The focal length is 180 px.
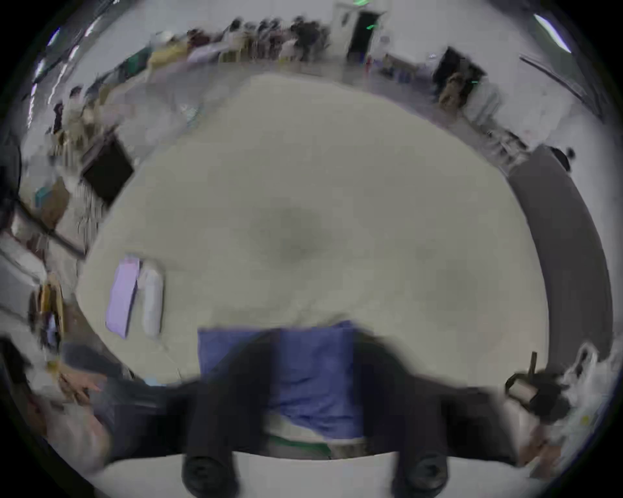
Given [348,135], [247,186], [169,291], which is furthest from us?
[348,135]

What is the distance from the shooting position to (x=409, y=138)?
2.318ft

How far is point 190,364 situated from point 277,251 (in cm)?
30.2

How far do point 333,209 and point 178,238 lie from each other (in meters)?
0.370

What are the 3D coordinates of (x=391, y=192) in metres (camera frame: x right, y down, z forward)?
(0.235, -0.169, 0.498)

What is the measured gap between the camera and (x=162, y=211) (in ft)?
1.193

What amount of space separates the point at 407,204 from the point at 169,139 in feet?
2.865

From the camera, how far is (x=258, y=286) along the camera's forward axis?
34.2 centimetres

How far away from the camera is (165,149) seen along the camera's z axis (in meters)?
0.455

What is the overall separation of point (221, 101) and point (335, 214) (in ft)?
2.680

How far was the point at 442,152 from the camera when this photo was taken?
28.91 inches

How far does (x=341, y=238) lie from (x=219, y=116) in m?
0.691

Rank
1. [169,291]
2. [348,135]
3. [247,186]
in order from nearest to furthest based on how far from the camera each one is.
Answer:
1. [169,291]
2. [247,186]
3. [348,135]

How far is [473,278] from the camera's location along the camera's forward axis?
0.426 meters

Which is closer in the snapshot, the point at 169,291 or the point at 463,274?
the point at 169,291

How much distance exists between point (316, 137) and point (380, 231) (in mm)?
393

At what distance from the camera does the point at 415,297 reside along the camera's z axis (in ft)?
1.245

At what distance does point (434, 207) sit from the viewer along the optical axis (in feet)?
1.689

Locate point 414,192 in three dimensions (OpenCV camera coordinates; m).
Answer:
(0.332, -0.186, 0.522)

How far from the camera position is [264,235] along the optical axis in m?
0.382

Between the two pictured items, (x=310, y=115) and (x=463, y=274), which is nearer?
(x=463, y=274)

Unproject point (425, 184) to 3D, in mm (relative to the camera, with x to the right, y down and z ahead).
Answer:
(408, -235, 558)
